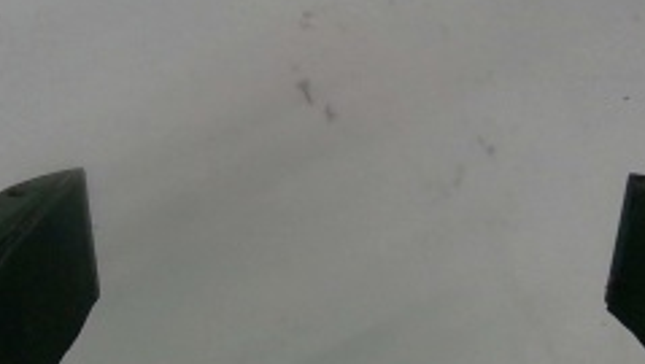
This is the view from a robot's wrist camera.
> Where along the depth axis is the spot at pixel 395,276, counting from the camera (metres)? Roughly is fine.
Roughly 0.19 m
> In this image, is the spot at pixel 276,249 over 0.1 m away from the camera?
Yes
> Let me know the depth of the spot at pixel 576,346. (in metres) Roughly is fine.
Roughly 0.20 m
